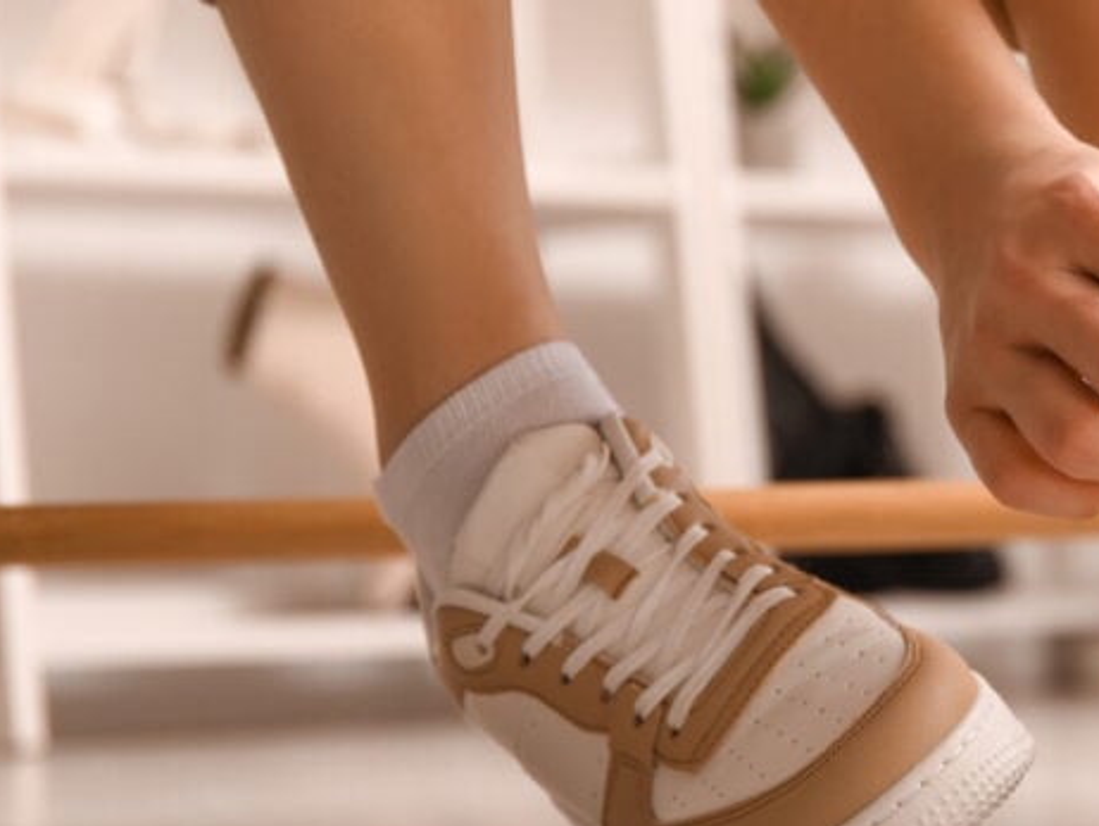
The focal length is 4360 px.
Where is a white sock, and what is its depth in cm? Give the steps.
Pixel: (479, 443)
Endpoints: (391, 527), (579, 351)
Size in pixels = sqrt((579 - 391)^2 + (527 - 351)^2) = 258 px
Actual size ≈ 8.5 cm
Depth = focal length * actual size / size in pixels = 4360 * 8.5 / 258 = 143.6 cm
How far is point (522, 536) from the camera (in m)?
1.434
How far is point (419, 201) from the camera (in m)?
1.432
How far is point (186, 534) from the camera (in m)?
1.673
